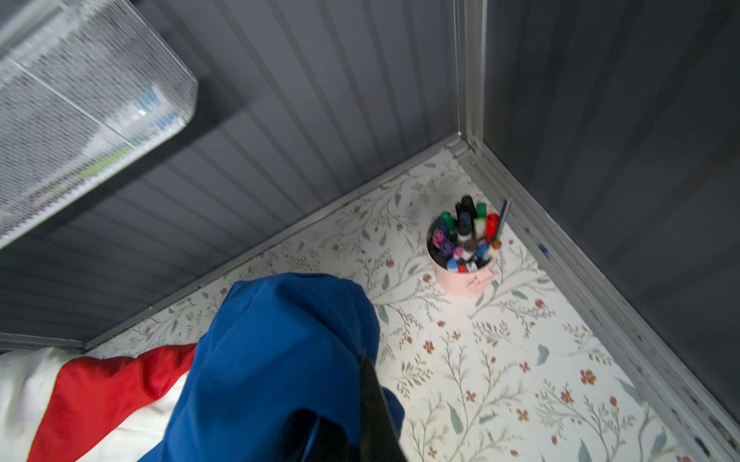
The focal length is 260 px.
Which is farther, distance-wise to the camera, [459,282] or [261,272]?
[261,272]

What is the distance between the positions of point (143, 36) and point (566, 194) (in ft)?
1.897

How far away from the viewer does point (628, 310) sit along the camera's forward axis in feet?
1.178

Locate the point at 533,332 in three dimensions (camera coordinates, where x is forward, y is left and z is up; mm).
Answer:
(376, -253, -142)

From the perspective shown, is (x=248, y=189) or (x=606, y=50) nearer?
(x=606, y=50)

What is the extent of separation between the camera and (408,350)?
1.390 ft

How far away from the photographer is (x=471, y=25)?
407mm

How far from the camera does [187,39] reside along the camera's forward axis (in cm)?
32.4

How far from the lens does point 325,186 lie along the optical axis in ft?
1.897

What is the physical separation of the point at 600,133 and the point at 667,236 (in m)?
0.128

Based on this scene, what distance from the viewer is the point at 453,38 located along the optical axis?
41.6cm

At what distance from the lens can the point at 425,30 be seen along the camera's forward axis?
15.55 inches

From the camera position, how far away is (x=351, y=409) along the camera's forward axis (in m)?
0.071

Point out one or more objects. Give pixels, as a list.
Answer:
- blue hood fabric (280, 339)

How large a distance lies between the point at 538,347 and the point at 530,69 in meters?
0.366

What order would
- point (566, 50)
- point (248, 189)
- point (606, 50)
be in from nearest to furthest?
point (606, 50)
point (566, 50)
point (248, 189)

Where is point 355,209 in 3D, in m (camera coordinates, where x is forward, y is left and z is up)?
(0.586, 0.009, 0.038)

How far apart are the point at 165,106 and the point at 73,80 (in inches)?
2.65
